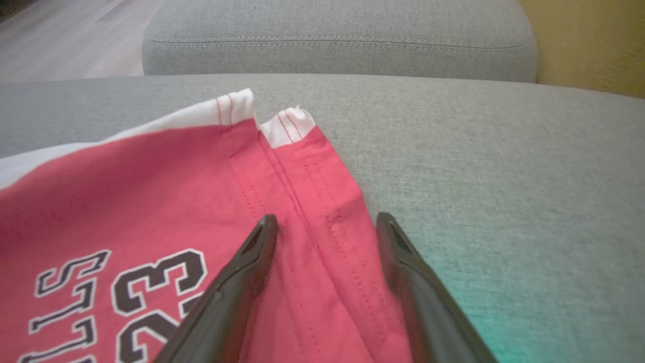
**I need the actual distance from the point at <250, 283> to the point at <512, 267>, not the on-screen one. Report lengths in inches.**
Approx. 3.7 in.

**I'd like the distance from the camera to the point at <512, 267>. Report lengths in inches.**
Approx. 3.6 in.

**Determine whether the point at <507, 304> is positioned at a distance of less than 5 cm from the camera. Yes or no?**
No.

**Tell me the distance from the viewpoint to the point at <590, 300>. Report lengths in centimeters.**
Approx. 8.4 cm.

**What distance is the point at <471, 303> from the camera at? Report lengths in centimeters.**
Approx. 8.4 cm.

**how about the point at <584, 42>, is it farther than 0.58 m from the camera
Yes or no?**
No.

